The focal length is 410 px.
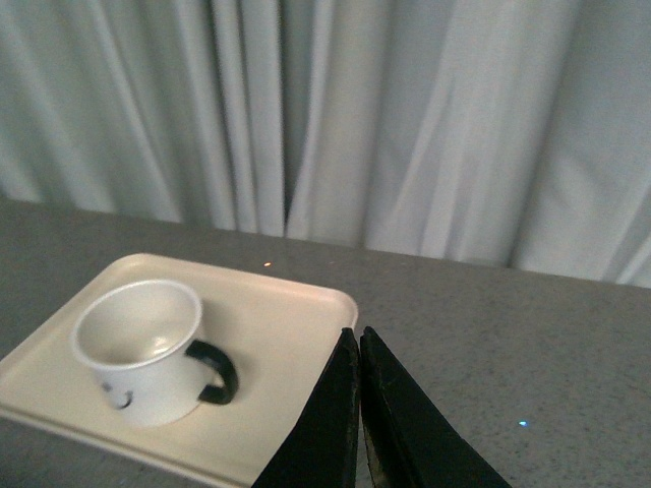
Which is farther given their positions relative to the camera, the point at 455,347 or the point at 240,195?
the point at 240,195

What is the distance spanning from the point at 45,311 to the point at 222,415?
26.1 cm

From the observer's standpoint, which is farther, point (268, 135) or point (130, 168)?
point (130, 168)

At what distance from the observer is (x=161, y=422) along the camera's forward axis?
1.066ft

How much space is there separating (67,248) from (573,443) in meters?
0.619

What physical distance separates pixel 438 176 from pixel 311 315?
0.205m

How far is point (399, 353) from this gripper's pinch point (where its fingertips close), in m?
0.311

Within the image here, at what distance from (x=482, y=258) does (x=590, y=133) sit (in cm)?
19.6

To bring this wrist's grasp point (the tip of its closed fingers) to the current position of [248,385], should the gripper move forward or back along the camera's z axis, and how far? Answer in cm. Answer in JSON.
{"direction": "forward", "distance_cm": 26.2}

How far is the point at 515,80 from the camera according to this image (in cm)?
39.4

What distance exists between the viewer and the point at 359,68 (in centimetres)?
41.1

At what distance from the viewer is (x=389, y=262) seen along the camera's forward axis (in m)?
0.518

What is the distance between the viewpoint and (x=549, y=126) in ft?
1.335

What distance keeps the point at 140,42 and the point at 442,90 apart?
1.141ft

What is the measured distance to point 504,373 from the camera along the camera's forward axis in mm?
372

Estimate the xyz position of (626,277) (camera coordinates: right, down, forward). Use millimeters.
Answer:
(348, 33, 465)

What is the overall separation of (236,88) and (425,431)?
1.467ft

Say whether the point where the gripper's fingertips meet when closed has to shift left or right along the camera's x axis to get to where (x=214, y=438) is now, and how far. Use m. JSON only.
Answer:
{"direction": "left", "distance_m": 0.097}

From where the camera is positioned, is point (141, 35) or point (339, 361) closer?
point (339, 361)

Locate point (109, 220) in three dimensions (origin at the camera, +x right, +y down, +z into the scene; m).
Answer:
(-0.331, -0.044, 0.616)

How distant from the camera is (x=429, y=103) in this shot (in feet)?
1.259

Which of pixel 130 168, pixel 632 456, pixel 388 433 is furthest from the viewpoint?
pixel 130 168

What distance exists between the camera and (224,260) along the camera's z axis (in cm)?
52.3

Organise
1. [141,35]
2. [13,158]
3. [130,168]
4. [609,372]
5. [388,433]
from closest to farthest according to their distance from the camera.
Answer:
1. [388,433]
2. [609,372]
3. [141,35]
4. [130,168]
5. [13,158]

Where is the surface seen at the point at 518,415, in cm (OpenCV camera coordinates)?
(16.1, 14.0, 33.7)

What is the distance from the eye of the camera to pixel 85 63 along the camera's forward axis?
0.497 m

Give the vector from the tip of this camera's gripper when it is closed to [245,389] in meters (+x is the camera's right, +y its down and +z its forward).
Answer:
(-0.079, 0.103, 0.259)
